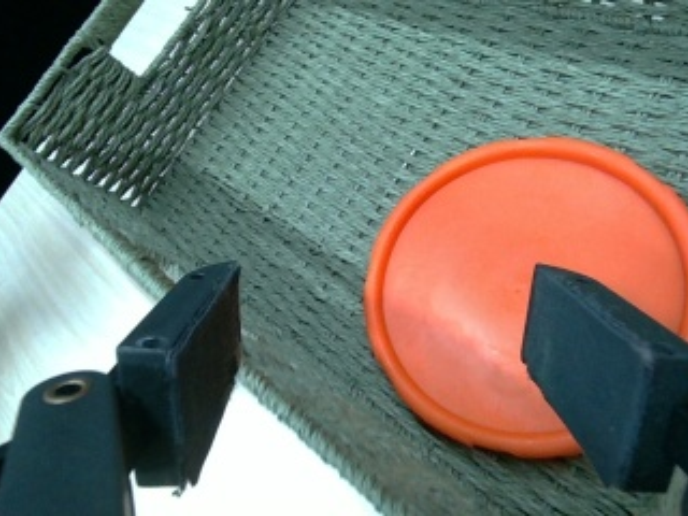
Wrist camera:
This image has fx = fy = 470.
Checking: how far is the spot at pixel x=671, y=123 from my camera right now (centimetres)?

I'd say 23.0 centimetres.

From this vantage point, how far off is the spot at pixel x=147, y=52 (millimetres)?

About 483 millimetres from the camera.

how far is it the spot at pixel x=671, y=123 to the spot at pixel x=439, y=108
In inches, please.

Somewhere around 4.8 inches.

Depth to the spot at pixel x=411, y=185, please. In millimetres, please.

283 millimetres or so.

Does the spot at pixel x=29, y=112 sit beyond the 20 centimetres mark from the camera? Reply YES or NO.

YES

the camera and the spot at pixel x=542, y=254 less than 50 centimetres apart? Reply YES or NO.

YES

